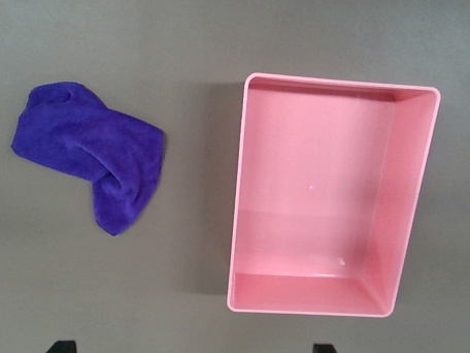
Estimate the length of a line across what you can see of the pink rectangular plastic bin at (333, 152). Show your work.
Actual span ≈ 25.0 cm
Opposite edges: (236, 191), (416, 206)
Span in pixels = √((416 - 236)² + (206 - 191)²) = 181 px
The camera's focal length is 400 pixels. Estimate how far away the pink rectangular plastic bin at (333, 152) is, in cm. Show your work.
Depth = focal length × actual span / span in pixels = 400 × 25.0 / 181 = 55.2 cm
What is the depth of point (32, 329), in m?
0.68
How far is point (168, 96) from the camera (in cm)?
56.7
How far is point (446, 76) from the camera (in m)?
0.57
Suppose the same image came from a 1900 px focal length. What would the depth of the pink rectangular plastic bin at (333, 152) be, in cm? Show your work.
Depth = focal length × actual span / span in pixels = 1900 × 25.0 / 181 = 262.4 cm
